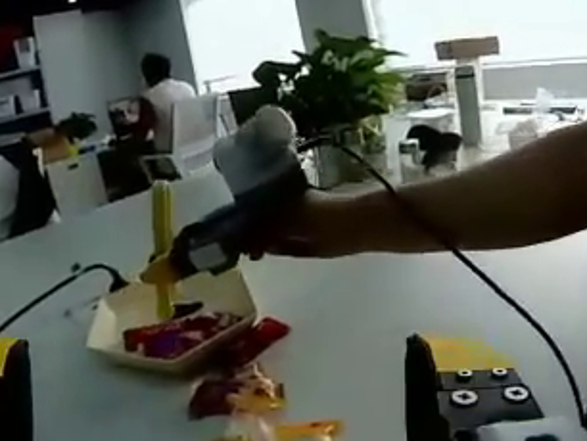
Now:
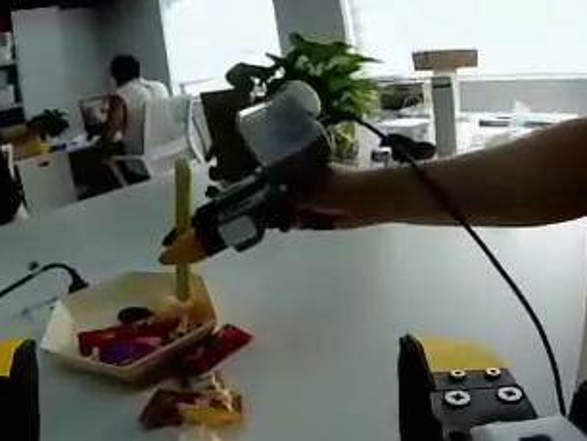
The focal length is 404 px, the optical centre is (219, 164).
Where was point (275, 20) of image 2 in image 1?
[297, 15]
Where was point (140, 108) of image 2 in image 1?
[168, 108]
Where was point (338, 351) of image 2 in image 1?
[373, 339]
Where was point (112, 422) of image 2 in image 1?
[159, 414]
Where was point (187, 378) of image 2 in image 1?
[230, 369]
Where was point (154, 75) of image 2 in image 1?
[180, 75]
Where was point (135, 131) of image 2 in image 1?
[163, 130]
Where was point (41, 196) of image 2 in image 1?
[72, 199]
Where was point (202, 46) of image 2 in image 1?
[226, 44]
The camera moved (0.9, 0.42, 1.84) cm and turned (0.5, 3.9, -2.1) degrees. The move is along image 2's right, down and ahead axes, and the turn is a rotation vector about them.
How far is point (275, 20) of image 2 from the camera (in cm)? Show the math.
Same point in image 1: (297, 15)
Lens distortion: too large to triangulate
Estimated depth ≈ 303.1 cm
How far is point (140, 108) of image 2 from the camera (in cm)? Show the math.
Same point in image 1: (168, 108)
Lens distortion: small
Without the rotation = (168, 108) rotated by (-0.5, -3.9, 2.1) degrees = (142, 109)
Shift in x = 142 - 140 = 2 px, too small to triangulate
Estimated depth ≈ 266.2 cm
